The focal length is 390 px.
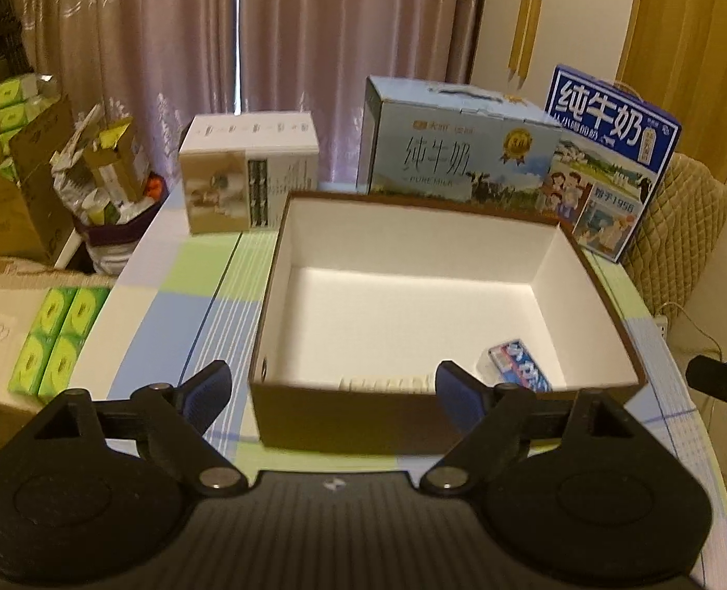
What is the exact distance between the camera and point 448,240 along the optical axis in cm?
46.8

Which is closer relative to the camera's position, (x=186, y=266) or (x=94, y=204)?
(x=186, y=266)

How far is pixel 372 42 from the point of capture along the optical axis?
1167 millimetres

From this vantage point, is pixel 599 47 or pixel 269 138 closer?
pixel 269 138

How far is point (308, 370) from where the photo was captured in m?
0.39

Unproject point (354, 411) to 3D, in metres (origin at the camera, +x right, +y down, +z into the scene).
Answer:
(-0.006, 0.083, 0.268)

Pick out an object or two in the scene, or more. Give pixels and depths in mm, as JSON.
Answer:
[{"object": "box", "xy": [353, 420], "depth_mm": 280}]

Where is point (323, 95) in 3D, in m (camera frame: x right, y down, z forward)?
(-0.139, -0.736, 1.299)

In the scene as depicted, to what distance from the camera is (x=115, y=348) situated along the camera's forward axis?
0.37 meters

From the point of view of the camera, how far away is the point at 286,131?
1.596 ft

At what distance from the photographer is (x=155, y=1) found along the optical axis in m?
0.93

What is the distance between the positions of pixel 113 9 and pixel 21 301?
108.2 centimetres

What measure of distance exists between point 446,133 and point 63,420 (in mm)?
498

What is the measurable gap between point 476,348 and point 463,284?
0.344 ft

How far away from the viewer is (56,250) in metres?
0.85

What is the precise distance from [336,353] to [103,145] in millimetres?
852

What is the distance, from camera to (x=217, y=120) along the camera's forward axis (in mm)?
495

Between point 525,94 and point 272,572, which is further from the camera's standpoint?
point 525,94
